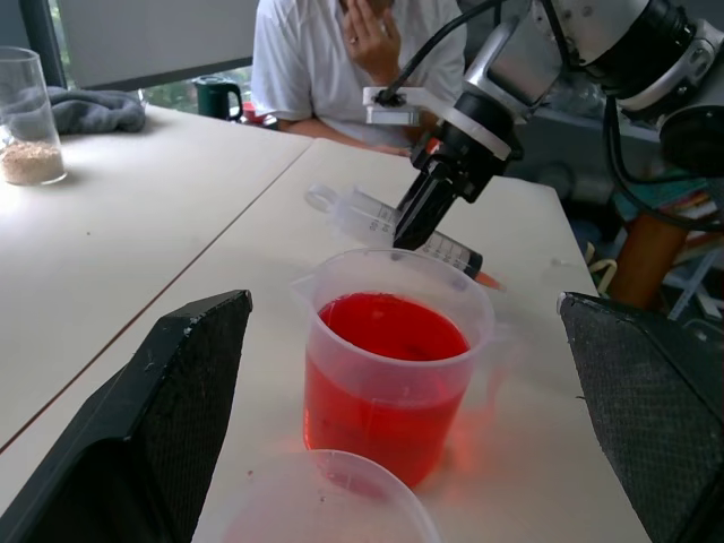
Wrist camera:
- true distance pixel (164,525) to pixel (62,128): 670 millimetres
- depth of pixel (679,455): 62 millimetres
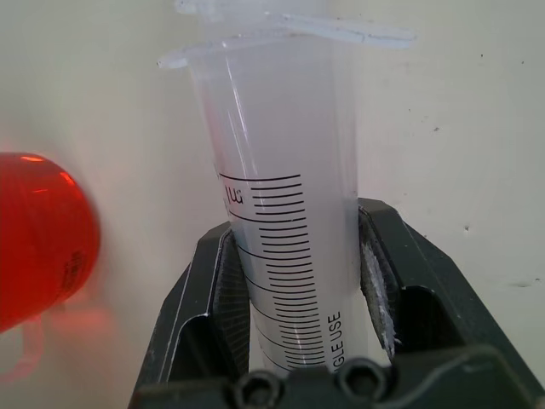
- true distance pixel (109,251) to pixel (297,181): 122 millimetres
- depth of pixel (109,251): 158 millimetres
